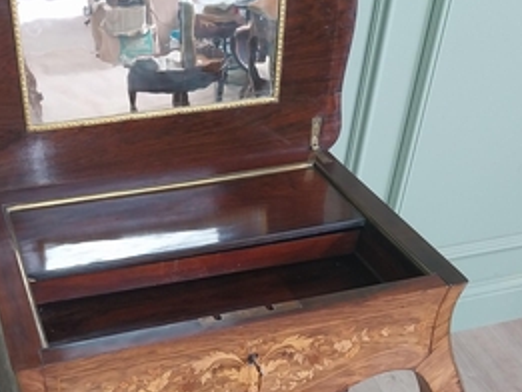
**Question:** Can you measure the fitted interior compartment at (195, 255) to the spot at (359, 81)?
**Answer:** 0.58 m

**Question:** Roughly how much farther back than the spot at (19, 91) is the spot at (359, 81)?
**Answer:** 0.42 m

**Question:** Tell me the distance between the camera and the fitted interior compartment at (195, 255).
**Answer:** 1.38 m

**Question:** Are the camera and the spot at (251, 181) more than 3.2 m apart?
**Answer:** no

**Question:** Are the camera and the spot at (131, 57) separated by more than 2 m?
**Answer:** no

